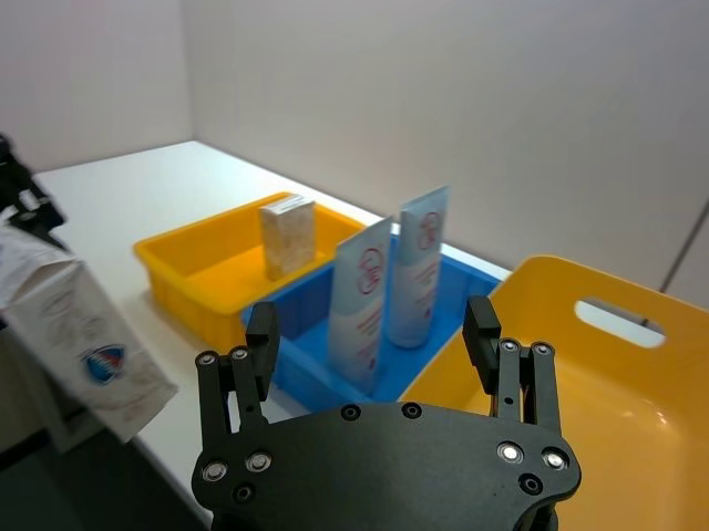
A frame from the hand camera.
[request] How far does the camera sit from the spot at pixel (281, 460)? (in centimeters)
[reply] Approx. 10.8 centimeters.
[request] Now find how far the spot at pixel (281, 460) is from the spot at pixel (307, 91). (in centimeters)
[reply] Approx. 75.5 centimeters.
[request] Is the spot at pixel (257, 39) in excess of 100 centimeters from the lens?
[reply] Nope.
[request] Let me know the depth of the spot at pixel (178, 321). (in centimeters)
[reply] Approx. 50.6 centimeters.
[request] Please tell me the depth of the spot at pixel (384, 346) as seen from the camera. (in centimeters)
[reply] Approx. 48.6 centimeters.
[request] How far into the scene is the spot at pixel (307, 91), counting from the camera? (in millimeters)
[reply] Approx. 770 millimeters.
